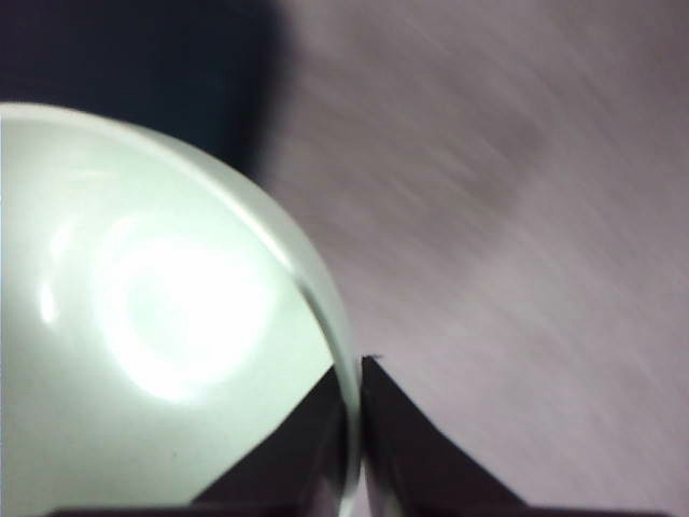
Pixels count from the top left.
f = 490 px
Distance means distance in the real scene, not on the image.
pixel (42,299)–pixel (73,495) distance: 58 mm
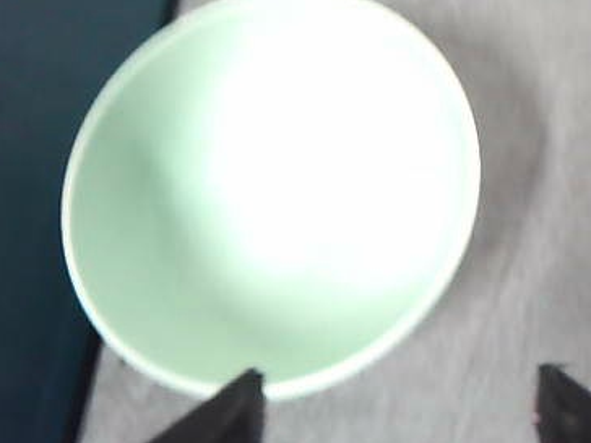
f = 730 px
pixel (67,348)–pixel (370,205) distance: 128 mm
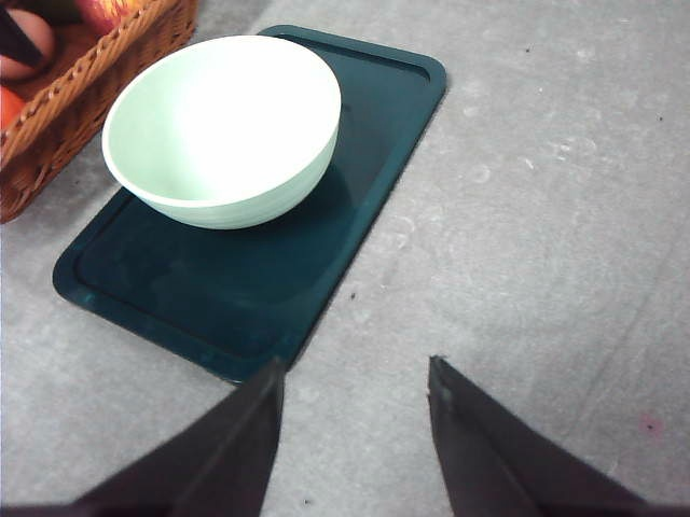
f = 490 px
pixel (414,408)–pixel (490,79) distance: 246 mm
